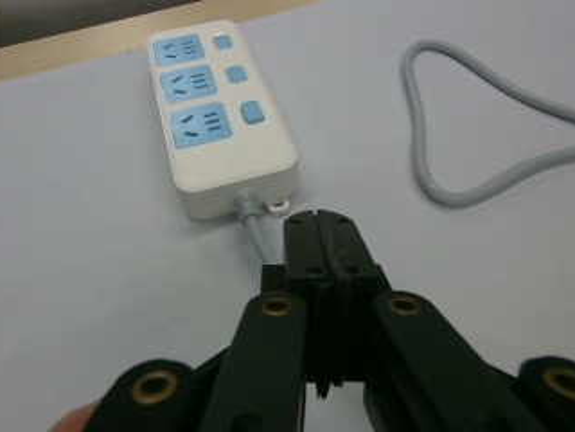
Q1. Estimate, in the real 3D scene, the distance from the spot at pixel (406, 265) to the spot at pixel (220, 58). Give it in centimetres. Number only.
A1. 18.8

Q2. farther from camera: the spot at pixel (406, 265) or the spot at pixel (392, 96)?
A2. spot at pixel (392, 96)

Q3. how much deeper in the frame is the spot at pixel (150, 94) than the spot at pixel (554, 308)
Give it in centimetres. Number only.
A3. 9.8

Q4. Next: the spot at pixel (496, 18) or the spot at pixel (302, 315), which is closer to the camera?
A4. spot at pixel (302, 315)

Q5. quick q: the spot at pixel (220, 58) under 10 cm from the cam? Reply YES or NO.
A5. NO.

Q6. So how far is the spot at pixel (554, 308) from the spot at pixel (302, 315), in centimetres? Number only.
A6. 19.0

